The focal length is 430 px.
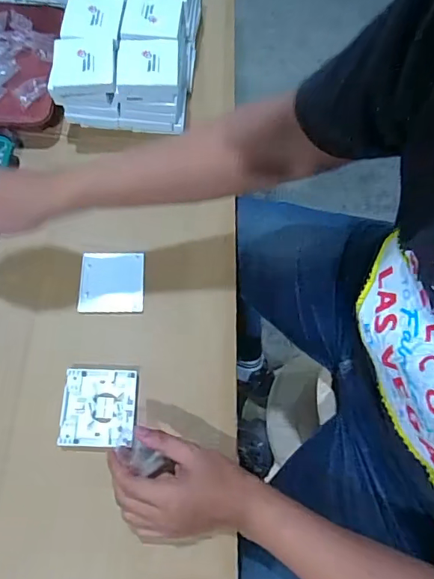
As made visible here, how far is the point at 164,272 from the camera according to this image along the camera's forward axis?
0.606 metres

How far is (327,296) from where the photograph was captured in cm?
61.1

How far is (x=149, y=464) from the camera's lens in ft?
1.709

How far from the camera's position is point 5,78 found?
2.140 feet

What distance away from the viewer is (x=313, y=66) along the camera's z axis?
178.3 cm

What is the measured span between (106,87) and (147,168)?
213mm

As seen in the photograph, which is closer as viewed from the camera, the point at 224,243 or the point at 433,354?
the point at 433,354

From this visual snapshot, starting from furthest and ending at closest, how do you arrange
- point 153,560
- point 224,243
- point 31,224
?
point 224,243 > point 153,560 > point 31,224

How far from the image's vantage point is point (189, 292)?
603 mm

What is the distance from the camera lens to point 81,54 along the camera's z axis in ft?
1.844

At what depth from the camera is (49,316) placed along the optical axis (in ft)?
1.894

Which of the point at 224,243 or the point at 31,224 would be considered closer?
the point at 31,224

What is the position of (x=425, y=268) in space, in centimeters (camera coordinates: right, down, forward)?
(15.1, -2.2, 34.2)

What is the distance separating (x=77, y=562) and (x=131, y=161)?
1.452 ft

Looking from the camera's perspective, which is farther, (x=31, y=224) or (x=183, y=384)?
(x=183, y=384)

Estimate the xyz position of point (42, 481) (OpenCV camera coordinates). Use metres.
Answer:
(-0.218, 0.222, 0.539)

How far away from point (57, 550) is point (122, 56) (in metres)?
0.633

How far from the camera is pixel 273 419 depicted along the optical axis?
0.979 m

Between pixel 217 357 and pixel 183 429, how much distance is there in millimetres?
97

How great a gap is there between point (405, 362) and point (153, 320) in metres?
0.323

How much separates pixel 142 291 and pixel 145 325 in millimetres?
47

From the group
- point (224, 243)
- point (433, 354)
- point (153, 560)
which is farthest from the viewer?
point (224, 243)

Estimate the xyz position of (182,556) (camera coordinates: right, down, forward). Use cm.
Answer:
(-4.6, 28.3, 51.7)
